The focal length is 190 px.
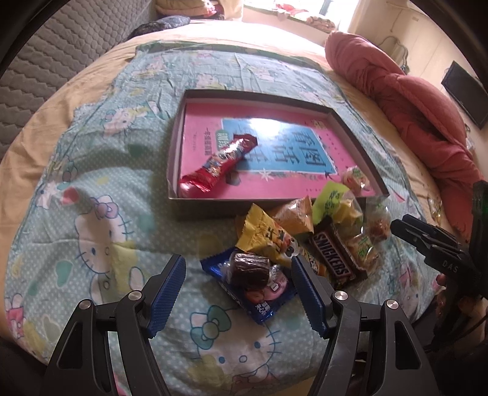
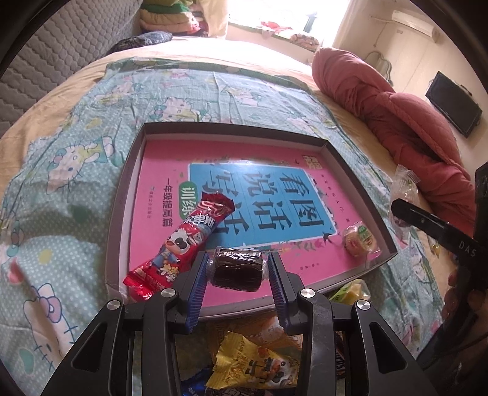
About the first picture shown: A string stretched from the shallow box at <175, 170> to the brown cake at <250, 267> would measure 13.0 cm.
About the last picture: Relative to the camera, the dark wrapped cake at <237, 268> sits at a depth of 10.0 cm.
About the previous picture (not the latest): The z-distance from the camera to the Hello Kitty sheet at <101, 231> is 14.6 cm.
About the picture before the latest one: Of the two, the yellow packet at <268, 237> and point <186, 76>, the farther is point <186, 76>.
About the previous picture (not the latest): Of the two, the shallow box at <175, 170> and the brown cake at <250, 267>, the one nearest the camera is the brown cake.
